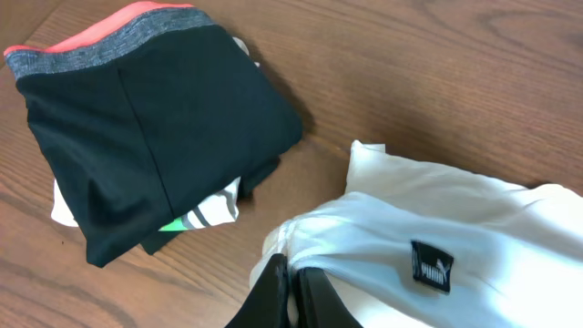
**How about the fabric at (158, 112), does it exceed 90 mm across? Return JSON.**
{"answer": true}

